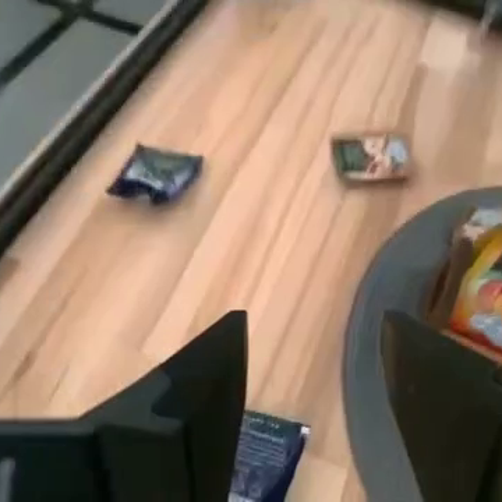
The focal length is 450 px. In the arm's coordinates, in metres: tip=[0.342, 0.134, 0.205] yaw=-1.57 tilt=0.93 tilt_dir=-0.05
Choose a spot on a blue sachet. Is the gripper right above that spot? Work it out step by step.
Blue sachet: pixel (269, 453)
Where the gripper would land: (273, 461)
Gap right in the picture ≈ -0.002 m
Gap up in the picture ≈ 0.004 m
Picture right, in the arm's axes = (cos(yaw), sin(yaw)) = (cos(-1.57), sin(-1.57)) = (0.001, -1.000)
Picture up, in the arm's axes = (-sin(yaw), cos(yaw)) = (1.000, 0.001)
Move = gap right × picture right + gap up × picture up = -0.002 × (0.001, -1.000) + 0.004 × (1.000, 0.001) = (0.004, 0.002) m
New position = tip + move = (0.342, 0.134) + (0.004, 0.002) = (0.346, 0.136) m
Length of the move = √(0.004² + 0.002²) = 0.004 m
Lined up (within 0.02 m)? 0.004 < 0.02, so yes
